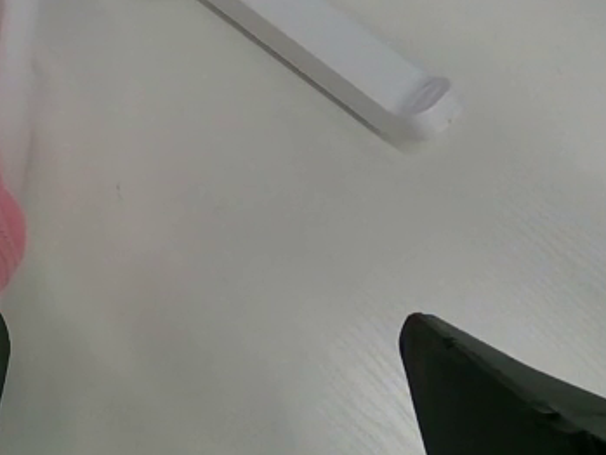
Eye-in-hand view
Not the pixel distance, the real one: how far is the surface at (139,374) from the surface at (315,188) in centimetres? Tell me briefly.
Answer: ~12.3 cm
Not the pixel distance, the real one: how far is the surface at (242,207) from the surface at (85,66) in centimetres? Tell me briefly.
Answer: ~11.5 cm
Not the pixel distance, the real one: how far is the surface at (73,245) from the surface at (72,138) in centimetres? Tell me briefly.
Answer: ~5.8 cm
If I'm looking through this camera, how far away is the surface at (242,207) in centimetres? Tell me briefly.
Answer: 33.4 cm, roughly.
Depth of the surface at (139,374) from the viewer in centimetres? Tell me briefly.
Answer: Close to 31.1 cm.
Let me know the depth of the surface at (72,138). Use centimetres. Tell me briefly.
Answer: Looks like 34.1 cm.
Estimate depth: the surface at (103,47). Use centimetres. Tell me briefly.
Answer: 35.4 cm from the camera.
